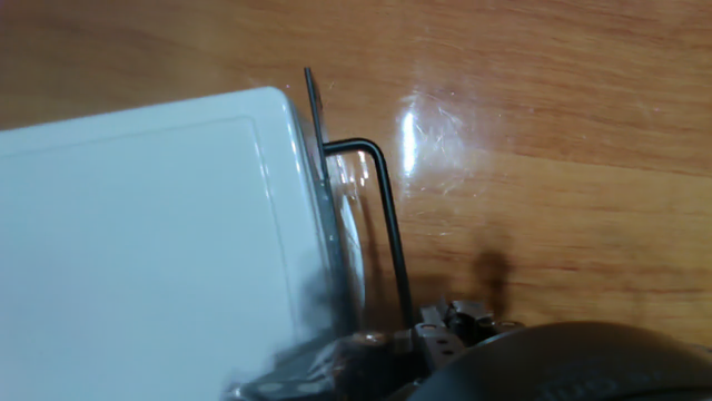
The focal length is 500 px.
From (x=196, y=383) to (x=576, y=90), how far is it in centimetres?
34.1

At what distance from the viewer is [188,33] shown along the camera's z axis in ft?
1.335

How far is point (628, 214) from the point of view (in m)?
0.392

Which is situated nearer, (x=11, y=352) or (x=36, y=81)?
(x=11, y=352)

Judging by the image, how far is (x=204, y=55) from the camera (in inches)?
16.01

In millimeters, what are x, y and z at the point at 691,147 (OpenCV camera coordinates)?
(253, -43, 390)

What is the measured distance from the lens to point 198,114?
7.97 inches

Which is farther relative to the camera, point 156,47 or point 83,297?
point 156,47

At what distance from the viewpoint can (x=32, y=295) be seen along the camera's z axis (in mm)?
205

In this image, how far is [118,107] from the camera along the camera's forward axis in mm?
410

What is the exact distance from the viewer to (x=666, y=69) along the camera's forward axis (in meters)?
0.391

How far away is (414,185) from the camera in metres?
0.400

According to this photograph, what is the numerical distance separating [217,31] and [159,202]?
247mm

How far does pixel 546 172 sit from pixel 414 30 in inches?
5.99

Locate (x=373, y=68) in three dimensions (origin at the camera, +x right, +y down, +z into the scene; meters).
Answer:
(0.008, -0.108, 0.401)

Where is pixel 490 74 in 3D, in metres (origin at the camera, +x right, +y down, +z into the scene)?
(0.100, -0.102, 0.397)

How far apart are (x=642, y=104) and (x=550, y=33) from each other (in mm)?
89

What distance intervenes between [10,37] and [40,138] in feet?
0.938

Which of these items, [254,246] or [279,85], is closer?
[254,246]

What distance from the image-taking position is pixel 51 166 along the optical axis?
8.05 inches

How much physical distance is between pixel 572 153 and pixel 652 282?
0.117 meters
